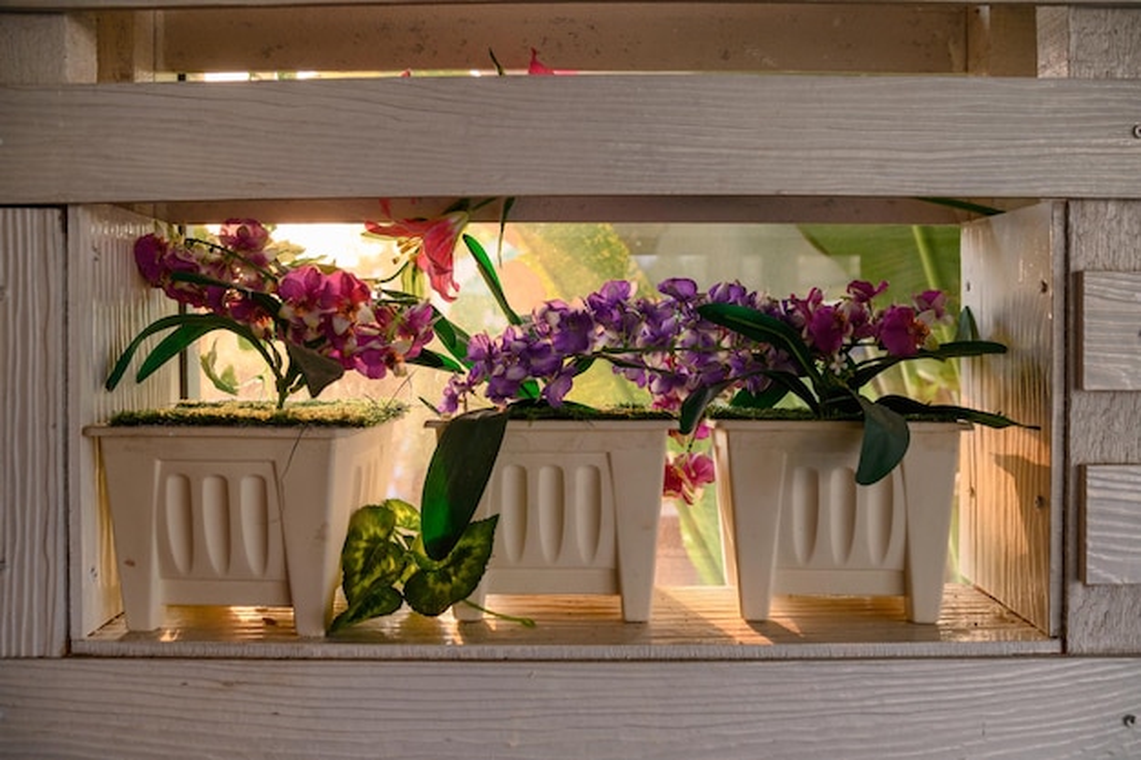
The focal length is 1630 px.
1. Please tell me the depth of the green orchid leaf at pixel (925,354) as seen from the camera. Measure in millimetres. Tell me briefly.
Looks like 1031 millimeters.
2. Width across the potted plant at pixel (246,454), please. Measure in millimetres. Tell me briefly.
Somewhere near 219 millimeters.
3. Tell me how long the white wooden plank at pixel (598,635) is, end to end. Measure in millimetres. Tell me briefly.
601 millimeters.
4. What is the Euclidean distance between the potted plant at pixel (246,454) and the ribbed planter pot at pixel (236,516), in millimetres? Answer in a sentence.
The distance is about 41 millimeters.
